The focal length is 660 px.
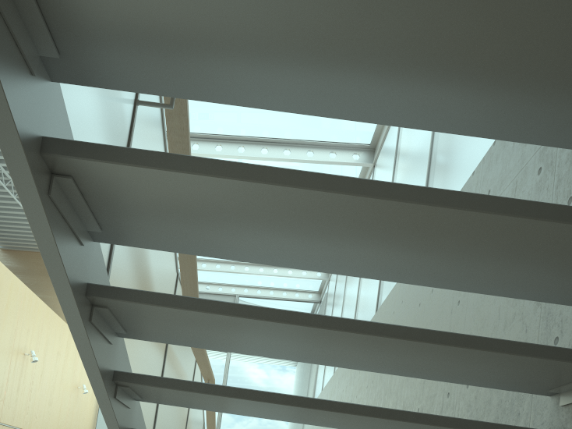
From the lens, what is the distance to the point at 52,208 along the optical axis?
155cm

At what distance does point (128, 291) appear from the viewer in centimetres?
185

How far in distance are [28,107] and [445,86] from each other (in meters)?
0.80

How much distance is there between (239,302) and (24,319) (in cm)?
651

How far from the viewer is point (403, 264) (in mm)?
1766

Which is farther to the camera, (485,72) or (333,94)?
(333,94)

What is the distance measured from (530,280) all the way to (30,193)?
4.00 ft

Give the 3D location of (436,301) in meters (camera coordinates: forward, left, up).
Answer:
(4.21, -0.94, -0.53)

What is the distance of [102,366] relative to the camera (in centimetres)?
208

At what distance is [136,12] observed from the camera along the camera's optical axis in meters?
1.30

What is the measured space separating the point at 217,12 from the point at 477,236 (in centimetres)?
72

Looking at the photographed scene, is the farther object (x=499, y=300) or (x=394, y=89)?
(x=499, y=300)

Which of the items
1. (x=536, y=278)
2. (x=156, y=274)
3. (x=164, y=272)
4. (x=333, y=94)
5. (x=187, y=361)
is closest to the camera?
(x=333, y=94)

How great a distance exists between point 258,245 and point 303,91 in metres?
0.46

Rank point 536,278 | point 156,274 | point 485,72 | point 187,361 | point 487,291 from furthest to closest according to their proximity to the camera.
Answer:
point 187,361, point 156,274, point 487,291, point 536,278, point 485,72

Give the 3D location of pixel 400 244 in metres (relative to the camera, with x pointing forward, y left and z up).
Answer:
(1.66, -0.27, -0.07)

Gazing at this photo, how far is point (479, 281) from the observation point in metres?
1.81

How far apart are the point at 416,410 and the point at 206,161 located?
3.13 m

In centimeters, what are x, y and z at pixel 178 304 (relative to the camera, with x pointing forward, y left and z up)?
(184, 30, -24)

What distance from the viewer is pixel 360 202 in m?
1.48

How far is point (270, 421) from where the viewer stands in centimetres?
1451

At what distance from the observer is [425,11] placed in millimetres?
1219

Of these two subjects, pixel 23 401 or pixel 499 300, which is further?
pixel 23 401
